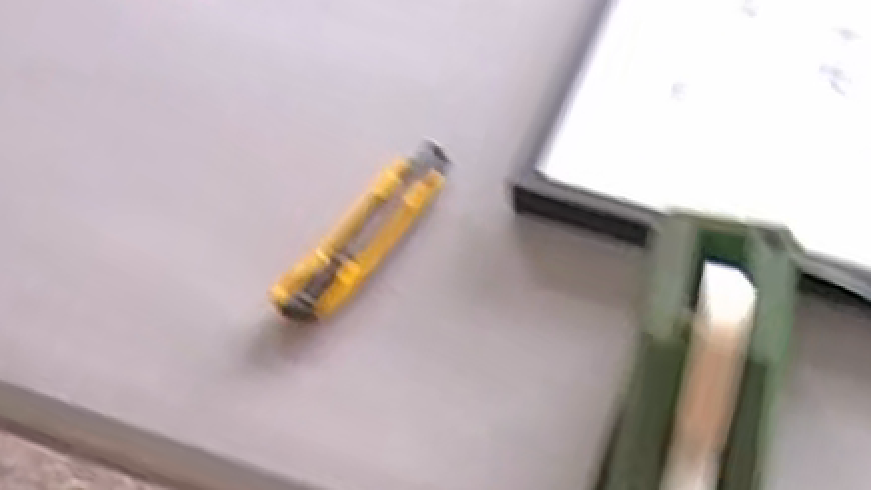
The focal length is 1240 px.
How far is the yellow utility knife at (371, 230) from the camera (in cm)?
76.3
